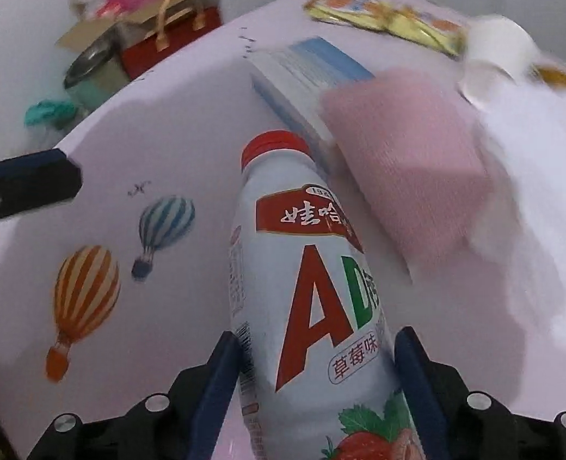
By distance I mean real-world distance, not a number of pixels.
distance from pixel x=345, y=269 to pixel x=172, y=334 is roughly 105 millimetres
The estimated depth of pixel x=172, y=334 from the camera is 167 millimetres.
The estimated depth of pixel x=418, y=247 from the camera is 164 millimetres.
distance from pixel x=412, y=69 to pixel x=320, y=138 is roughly 163 millimetres
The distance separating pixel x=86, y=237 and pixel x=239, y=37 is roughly 259 millimetres.
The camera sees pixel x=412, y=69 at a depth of 270 millimetres.
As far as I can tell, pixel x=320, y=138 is 184 millimetres from the camera.
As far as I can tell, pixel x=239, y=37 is 324 millimetres from the camera.
